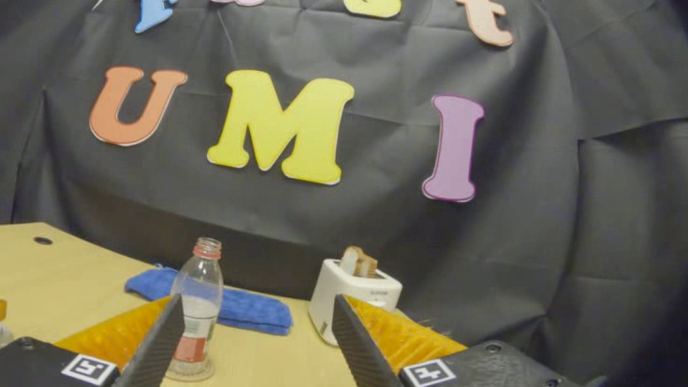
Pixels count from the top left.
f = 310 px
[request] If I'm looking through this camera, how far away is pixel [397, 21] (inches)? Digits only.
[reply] 32.1
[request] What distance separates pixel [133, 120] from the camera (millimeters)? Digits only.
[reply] 708
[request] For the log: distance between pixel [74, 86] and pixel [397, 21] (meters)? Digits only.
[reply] 1.174
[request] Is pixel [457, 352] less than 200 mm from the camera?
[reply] yes
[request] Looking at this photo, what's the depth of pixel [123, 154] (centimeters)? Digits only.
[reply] 68.8
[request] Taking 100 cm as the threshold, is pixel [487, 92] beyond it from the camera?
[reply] no
